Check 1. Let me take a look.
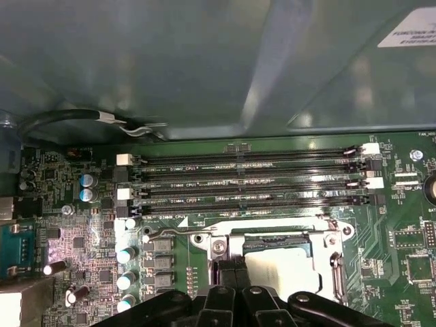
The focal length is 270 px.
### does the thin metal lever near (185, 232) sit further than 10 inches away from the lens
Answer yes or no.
no

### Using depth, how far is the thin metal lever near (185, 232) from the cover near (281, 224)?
2.4 inches

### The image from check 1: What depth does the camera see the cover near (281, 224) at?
6.6 inches

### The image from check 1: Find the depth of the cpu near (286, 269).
6.3 inches

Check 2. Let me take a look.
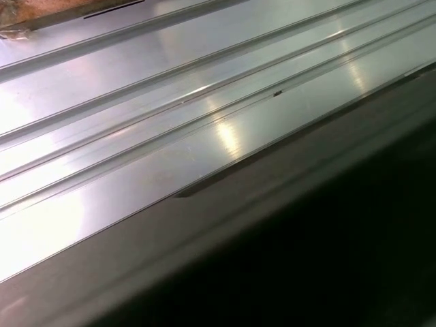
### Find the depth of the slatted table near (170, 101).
7.5 inches

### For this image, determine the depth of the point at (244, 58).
8.1 inches

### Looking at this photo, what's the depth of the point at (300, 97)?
8.4 inches

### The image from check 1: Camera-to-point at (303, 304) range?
4.0 inches

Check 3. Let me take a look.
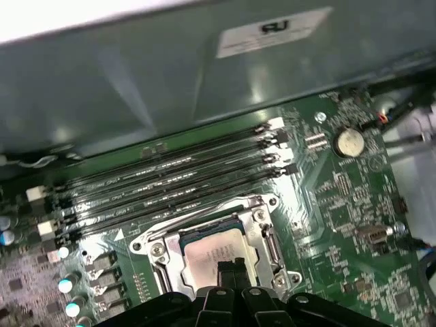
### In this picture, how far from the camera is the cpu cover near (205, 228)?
6.9 inches

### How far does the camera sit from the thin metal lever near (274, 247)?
7.0 inches

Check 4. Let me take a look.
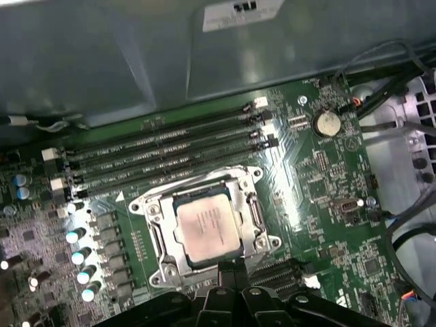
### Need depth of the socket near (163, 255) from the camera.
7.6 inches

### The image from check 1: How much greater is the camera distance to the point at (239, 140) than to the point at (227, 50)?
3.7 inches

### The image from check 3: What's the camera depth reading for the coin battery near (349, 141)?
7.4 inches

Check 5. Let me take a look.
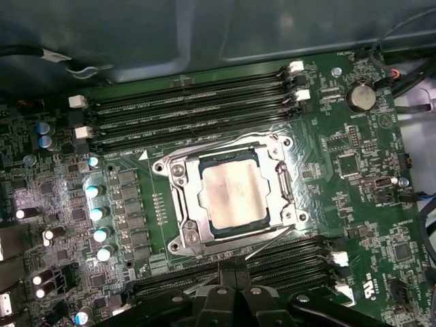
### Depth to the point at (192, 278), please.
7.2 inches

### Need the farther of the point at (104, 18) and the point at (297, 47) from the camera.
the point at (297, 47)

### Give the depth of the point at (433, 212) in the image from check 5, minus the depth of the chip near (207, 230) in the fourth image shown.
1.2 inches

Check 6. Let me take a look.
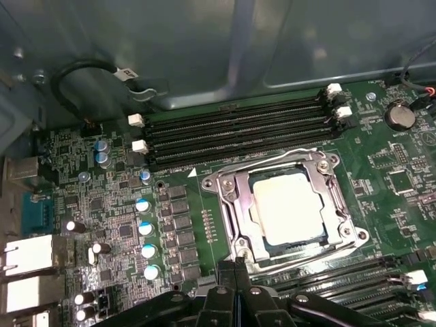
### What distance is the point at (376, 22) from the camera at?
6.6 inches

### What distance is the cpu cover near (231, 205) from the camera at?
7.0 inches

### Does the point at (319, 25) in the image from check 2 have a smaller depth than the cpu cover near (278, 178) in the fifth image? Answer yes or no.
no

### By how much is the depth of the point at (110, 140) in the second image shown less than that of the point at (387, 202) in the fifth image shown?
1.1 inches

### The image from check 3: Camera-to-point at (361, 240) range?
7.6 inches

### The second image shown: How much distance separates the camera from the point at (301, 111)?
8.4 inches

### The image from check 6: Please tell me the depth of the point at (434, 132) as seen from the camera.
8.4 inches

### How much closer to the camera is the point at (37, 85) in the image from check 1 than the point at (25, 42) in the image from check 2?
2.9 inches

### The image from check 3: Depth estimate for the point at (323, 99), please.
7.7 inches

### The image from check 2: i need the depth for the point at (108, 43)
7.3 inches

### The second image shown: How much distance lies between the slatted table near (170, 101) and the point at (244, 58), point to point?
2.7 inches

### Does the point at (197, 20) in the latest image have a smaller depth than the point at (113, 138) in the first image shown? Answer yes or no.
yes

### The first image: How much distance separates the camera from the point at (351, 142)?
6.9 inches

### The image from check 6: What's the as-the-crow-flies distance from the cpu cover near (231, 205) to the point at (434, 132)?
6.9 inches

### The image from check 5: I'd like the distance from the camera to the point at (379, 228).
8.1 inches

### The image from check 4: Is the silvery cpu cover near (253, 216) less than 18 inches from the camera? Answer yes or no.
yes

